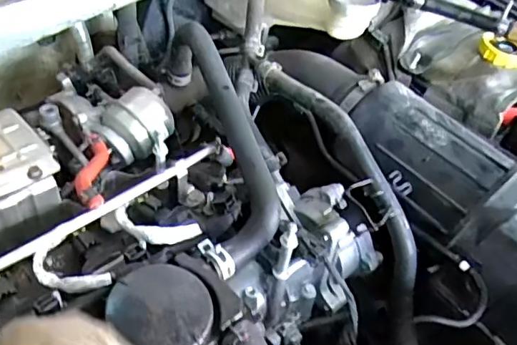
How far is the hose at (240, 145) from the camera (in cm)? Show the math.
Opposite edges: (196, 21), (241, 266)
True span ≈ 24.2 cm
Apparent span = √((241 − 196)² + (266 − 21)²) = 249 px
Focal length ≈ 520 px
Depth = focal length × true span / apparent span = 520 × 24.2 / 249 = 50.5 cm
